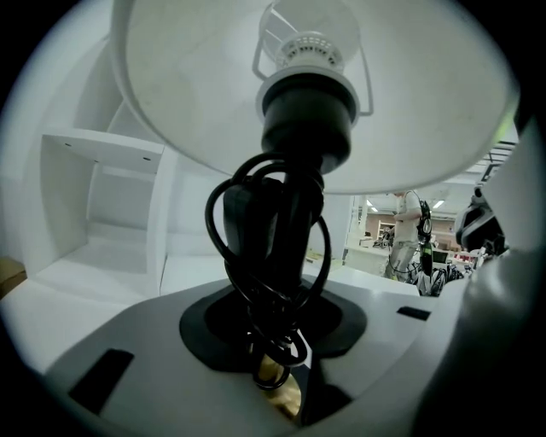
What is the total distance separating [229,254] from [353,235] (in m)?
1.523

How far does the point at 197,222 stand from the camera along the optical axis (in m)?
0.393

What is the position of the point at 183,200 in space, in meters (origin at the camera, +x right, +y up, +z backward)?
(-0.282, 0.054, -0.359)

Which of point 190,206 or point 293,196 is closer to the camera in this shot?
point 293,196

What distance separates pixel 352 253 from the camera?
1115mm

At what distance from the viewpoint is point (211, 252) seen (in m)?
0.400

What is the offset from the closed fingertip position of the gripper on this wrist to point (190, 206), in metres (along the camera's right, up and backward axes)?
(-0.274, 0.086, -0.265)

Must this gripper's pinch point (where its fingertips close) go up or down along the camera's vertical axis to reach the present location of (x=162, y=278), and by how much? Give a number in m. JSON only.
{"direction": "down", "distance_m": 0.075}

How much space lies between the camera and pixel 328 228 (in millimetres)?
653

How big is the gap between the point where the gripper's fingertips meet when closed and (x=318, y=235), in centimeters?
63.6

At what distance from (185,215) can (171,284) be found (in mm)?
233

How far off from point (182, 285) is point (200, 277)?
0.051m

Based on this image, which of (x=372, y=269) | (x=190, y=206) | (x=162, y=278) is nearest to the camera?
(x=162, y=278)

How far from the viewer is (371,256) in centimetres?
97.6

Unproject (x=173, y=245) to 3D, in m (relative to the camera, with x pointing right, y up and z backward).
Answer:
(-0.296, -0.085, -0.324)

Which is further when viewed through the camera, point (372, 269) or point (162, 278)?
point (372, 269)

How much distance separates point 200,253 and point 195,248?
0.022m

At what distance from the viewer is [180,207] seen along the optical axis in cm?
35.5

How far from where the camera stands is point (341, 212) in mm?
608

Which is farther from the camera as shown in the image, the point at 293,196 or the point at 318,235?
the point at 318,235

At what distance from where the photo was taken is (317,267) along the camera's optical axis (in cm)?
49.7

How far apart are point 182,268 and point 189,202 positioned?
0.679 feet

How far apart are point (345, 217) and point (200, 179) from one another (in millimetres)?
649

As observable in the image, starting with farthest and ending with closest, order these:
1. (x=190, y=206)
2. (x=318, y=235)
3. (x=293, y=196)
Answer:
1. (x=318, y=235)
2. (x=190, y=206)
3. (x=293, y=196)

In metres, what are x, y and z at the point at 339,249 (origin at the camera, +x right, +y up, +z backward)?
(0.333, -0.164, -0.595)

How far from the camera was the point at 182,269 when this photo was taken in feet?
0.878

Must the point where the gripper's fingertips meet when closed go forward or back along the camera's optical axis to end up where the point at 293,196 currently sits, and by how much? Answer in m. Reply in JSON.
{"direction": "back", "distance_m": 0.039}
